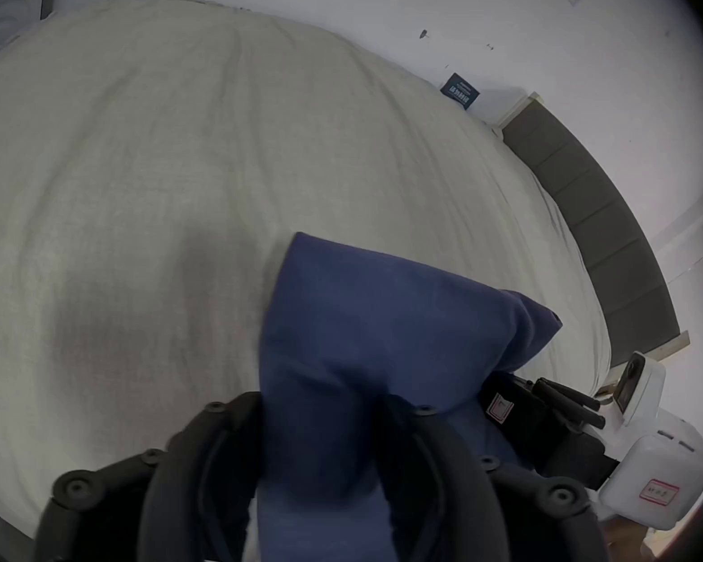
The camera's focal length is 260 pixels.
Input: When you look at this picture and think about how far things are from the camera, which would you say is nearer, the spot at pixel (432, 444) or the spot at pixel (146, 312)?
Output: spot at pixel (432, 444)
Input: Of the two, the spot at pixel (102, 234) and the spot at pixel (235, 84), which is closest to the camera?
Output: spot at pixel (102, 234)
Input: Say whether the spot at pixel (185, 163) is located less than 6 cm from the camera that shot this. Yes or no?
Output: No.
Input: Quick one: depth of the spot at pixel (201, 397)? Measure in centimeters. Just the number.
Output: 8.9
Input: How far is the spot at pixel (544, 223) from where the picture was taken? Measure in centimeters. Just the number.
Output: 56.7
